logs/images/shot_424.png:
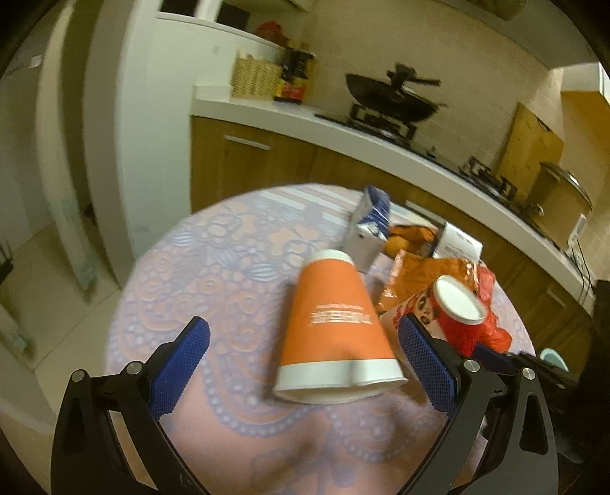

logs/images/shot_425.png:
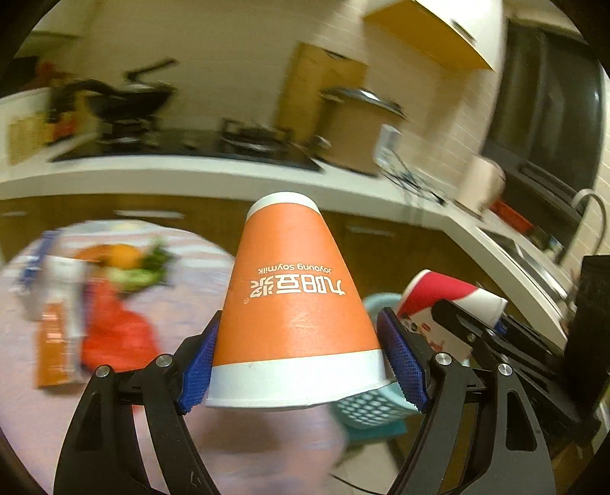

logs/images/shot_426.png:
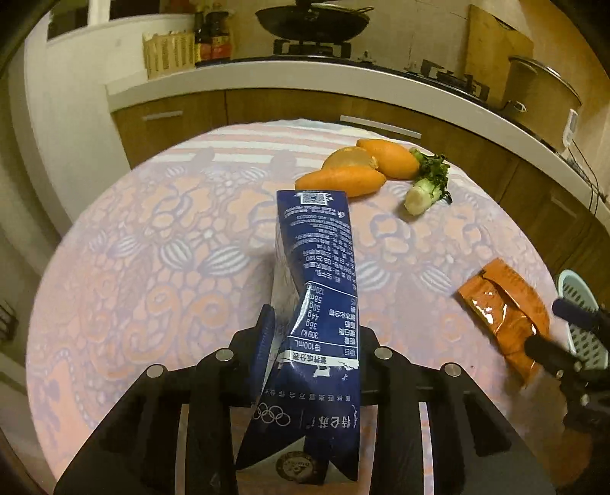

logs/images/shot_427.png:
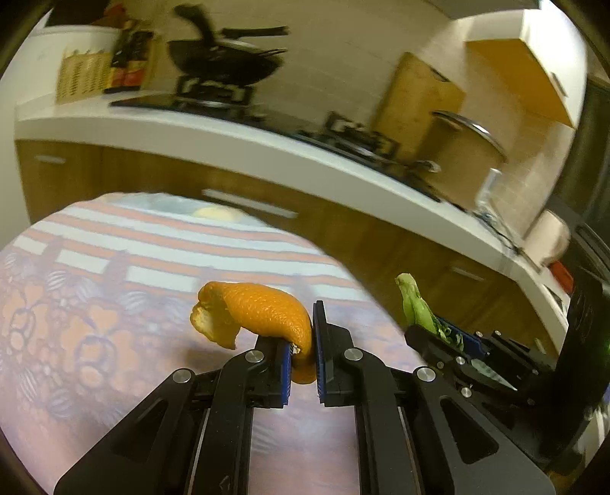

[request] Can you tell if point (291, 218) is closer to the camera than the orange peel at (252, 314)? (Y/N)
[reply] N
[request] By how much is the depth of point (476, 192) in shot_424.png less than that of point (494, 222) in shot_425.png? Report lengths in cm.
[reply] 40.3 centimetres
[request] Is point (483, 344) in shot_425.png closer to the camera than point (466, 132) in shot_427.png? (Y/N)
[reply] Y
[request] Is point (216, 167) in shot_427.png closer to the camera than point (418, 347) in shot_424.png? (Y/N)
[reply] N
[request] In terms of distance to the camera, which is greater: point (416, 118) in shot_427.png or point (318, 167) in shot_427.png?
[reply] point (416, 118) in shot_427.png
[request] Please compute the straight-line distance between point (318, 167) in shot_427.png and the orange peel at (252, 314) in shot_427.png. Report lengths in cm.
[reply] 25.6 centimetres
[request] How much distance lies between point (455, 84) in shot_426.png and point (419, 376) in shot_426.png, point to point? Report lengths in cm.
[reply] 70.4 centimetres
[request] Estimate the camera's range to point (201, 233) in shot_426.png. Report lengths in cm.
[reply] 17.2 centimetres
